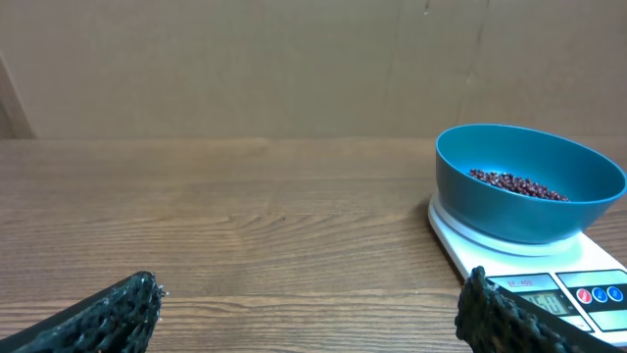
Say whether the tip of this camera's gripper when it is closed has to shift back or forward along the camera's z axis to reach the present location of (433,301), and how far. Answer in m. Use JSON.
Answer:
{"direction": "forward", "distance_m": 0.196}

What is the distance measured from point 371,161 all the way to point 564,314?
0.33 m

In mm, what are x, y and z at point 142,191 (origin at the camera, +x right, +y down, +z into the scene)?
(-243, 20, 447)

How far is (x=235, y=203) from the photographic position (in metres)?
0.42

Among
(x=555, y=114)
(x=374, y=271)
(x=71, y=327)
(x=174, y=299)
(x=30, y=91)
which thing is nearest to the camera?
(x=71, y=327)

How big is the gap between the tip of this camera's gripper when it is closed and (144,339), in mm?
49

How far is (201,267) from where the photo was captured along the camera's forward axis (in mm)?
325

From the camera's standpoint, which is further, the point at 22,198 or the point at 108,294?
the point at 22,198

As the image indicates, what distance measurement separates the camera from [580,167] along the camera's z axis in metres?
0.34

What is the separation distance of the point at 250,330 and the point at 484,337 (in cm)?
22.2

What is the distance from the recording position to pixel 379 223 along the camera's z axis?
0.39 meters

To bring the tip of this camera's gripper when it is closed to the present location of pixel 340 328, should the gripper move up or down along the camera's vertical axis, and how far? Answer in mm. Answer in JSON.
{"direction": "down", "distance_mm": 94}

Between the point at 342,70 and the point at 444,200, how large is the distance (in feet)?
1.05

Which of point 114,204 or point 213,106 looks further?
point 213,106

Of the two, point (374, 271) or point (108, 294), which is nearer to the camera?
point (108, 294)

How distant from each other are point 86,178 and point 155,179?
105 millimetres

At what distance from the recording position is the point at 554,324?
6.5 centimetres

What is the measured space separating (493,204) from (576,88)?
49.9 cm

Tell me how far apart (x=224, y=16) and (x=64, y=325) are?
1.780ft

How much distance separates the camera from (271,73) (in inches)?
22.03

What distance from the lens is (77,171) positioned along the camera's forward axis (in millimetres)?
496

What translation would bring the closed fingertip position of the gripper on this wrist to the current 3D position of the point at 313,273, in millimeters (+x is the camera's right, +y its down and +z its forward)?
(0, 62, 224)

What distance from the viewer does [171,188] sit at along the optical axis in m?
0.45

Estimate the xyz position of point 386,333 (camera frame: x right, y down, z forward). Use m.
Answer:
(0.060, 0.130, 0.263)

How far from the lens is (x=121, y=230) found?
373mm

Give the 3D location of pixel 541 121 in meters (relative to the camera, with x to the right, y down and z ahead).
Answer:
(0.449, -0.111, 0.625)

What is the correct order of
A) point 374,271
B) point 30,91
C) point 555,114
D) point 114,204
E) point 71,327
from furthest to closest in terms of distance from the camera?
1. point 555,114
2. point 30,91
3. point 114,204
4. point 374,271
5. point 71,327
